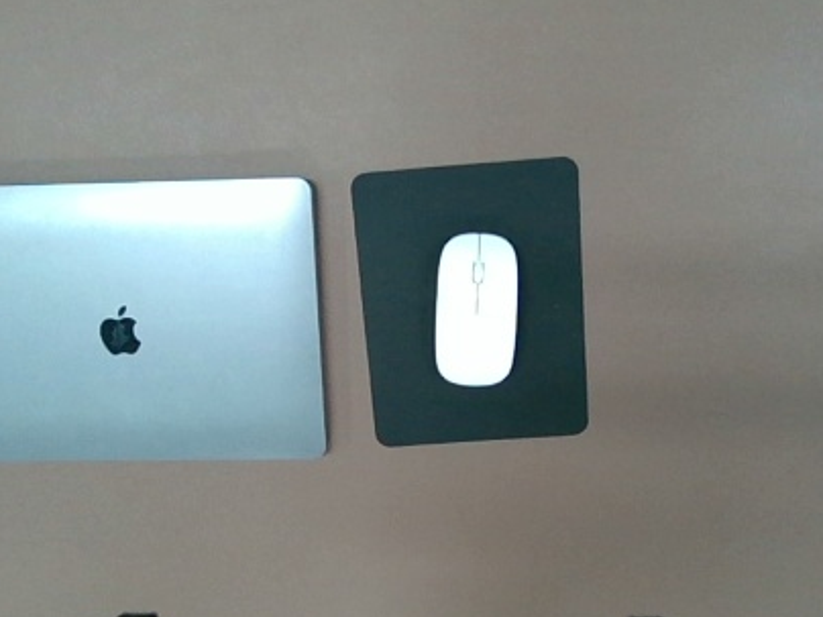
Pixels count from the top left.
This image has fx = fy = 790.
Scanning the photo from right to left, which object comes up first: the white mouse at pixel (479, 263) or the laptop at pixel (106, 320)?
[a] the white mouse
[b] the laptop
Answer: a
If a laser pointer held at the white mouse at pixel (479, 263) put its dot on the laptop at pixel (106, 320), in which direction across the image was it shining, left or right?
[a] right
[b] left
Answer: b
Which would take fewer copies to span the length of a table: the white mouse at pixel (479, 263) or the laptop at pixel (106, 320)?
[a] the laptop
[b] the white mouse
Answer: a
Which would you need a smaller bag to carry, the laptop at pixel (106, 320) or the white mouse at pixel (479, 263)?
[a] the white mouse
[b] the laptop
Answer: a
